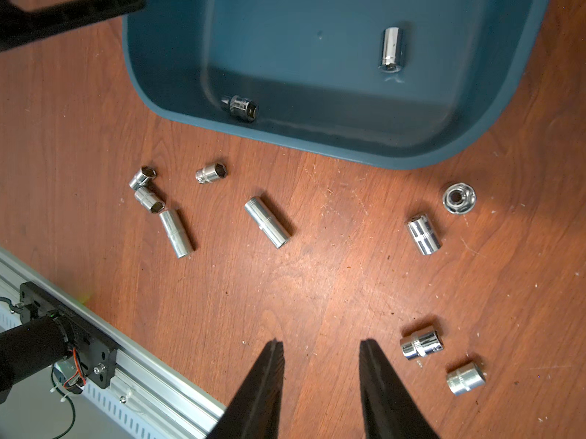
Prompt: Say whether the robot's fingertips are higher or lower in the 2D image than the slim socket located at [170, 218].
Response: Lower.

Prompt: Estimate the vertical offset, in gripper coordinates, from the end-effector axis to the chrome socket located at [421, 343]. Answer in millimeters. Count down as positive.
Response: 74

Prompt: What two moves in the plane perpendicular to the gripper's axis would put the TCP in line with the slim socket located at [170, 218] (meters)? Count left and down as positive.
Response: 0.161, 0.026

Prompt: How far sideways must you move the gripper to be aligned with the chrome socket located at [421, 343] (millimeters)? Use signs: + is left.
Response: -71

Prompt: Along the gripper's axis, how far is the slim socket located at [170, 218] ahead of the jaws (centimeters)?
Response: 16.1

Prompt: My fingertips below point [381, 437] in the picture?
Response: No.

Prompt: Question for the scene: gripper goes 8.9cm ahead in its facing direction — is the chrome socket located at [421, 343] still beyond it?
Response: No.

